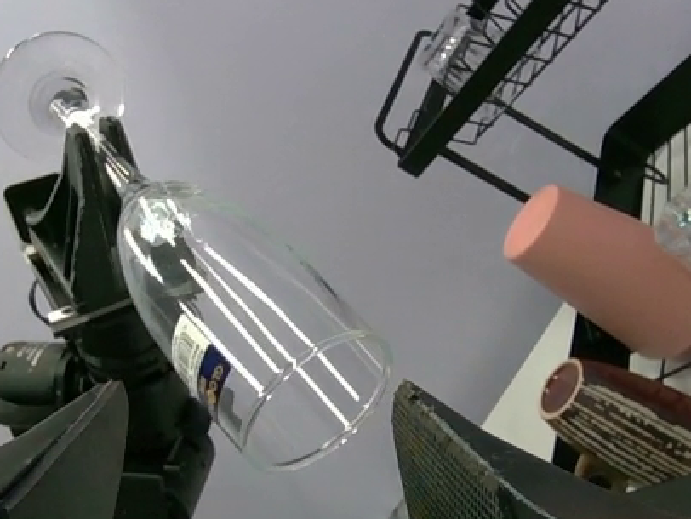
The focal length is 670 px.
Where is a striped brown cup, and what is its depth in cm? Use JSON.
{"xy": [635, 424], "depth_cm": 37.5}
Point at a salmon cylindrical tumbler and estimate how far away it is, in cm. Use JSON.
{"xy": [598, 257], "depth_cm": 43.9}
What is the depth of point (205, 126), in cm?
69.9
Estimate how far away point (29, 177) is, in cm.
71.9
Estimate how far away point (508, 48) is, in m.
0.408
